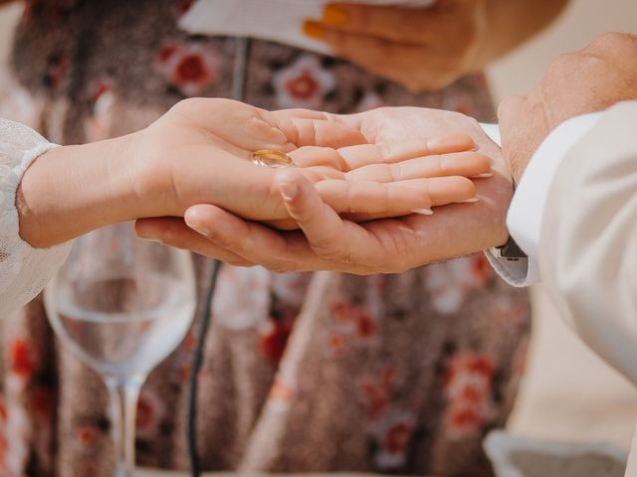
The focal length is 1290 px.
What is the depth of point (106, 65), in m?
0.856
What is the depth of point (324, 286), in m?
0.877
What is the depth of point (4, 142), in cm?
62.3
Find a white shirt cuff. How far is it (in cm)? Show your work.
Pixel: (536, 200)
Edge pixels: (507, 279), (576, 116)
Size in the image = sqrt((576 - 507)^2 + (279 - 116)^2) = 177 px
Physical size: about 8.0 cm
Depth = focal length * physical size / size in the image = 1290 * 8.0 / 177 = 58.3 cm
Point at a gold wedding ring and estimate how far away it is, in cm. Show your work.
Pixel: (271, 158)
Edge pixels: (250, 156), (294, 162)
Size in the image = sqrt((294 - 250)^2 + (162 - 156)^2) = 44 px
Physical size: about 2.2 cm
Depth = focal length * physical size / size in the image = 1290 * 2.2 / 44 = 64.5 cm
